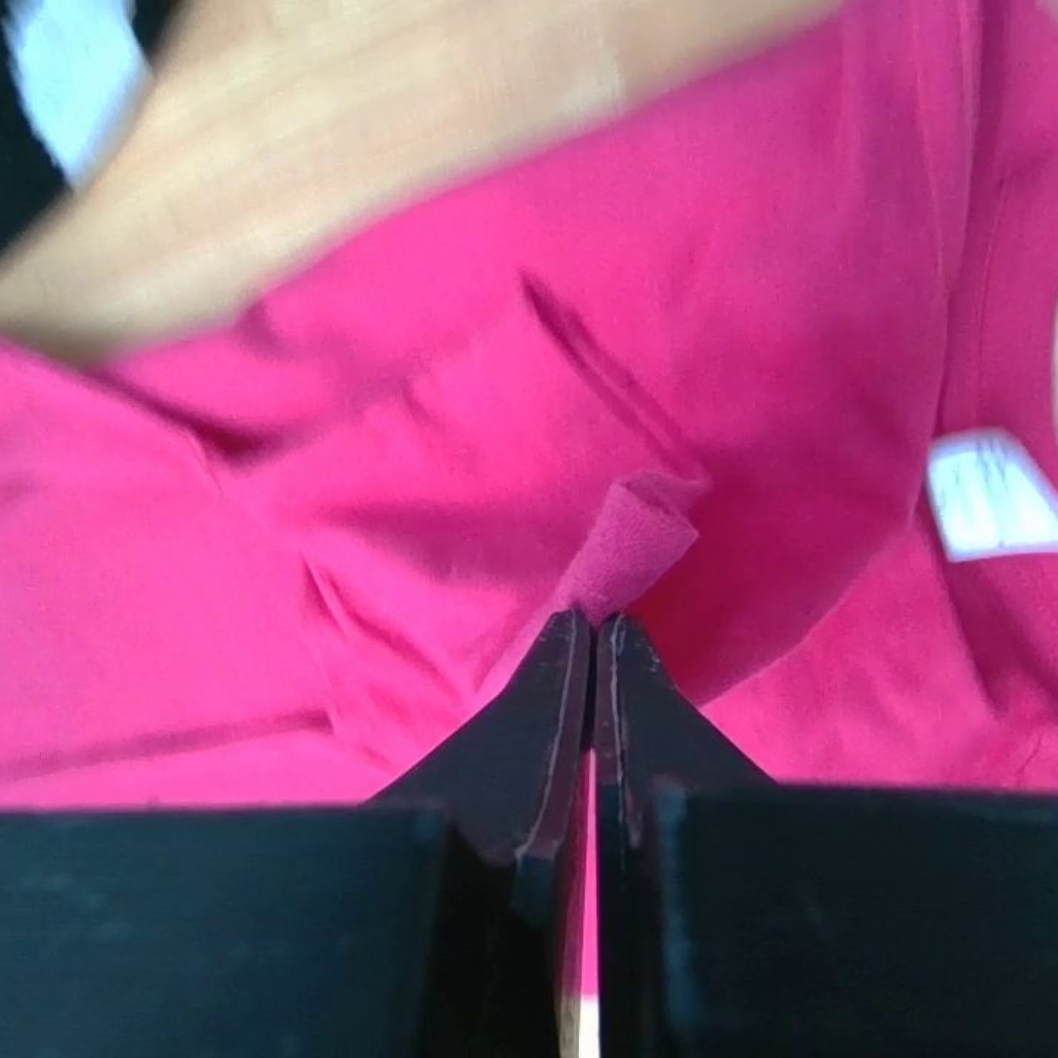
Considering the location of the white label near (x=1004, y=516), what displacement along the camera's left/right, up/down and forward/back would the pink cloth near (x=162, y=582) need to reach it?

right 251 mm, then up 23 mm, then back 121 mm

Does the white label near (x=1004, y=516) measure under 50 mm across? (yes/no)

yes

